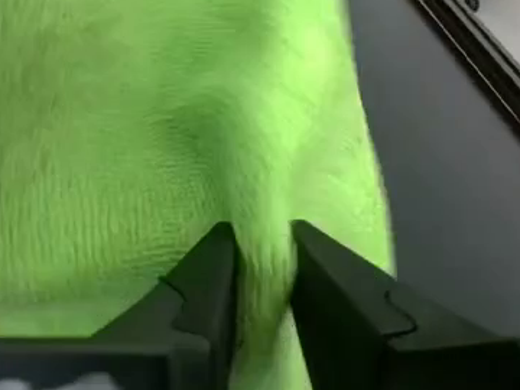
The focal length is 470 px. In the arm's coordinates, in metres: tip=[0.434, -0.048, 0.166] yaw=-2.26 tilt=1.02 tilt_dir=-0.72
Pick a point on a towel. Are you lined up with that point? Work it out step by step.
Towel: pixel (266, 223)
Where the gripper would land if lowered vertically: (259, 239)
Error right in the picture: about -0.001 m
Error up in the picture: about -0.008 m, after correcting for the viewing angle (in raw pixels, the point is above the landing spot)
Picture right, in the arm's axes = (cos(yaw), sin(yaw)) = (cos(-2.26), sin(-2.26)) = (-0.636, -0.772)
Picture up, in the arm's axes = (-sin(yaw), cos(yaw)) = (0.772, -0.636)
Move = error right * picture right + error up * picture up = -0.001 * (-0.636, -0.772) + (-0.008) * (0.772, -0.636) = (-0.006, 0.006) m
Goal = tip + move = (0.434, -0.048) + (-0.006, 0.006) = (0.428, -0.042) m
Distance to move = sqrt((-0.006)^2 + 0.006^2) = 0.008 m
Lined up (within 0.02 m)? 0.008 < 0.02, so yes
